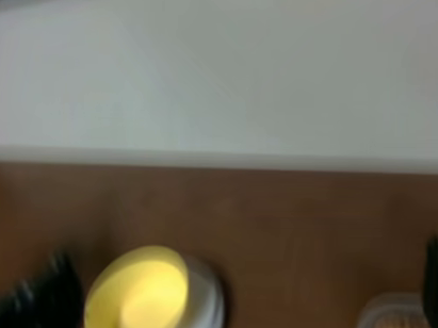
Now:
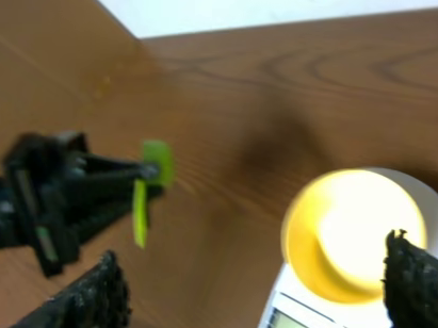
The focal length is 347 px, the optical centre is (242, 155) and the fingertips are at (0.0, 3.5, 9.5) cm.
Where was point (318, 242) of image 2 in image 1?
[116, 323]
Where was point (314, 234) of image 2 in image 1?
[115, 314]
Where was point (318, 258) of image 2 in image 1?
out of view
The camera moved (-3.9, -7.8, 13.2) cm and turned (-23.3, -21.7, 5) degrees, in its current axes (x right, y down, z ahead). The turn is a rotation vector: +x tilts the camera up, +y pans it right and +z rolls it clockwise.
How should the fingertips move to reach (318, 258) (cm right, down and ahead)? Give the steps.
Match in image 1: out of view, so can't triangulate
Depth: about 33.2 cm
Right of the camera = (x - centre x) * depth / focal length = (318 - 242) * 33.2 / 347 = 7.3 cm
Down from the camera = (y - centre y) * depth / focal length = (258 - 155) * 33.2 / 347 = 9.9 cm
From the fingertips = (right, down, depth) - fingertips = (7.3, 9.9, 33.2) - (0.0, 3.5, 9.5) = (7.3, 6.4, 23.7) cm
Between the fingers? no
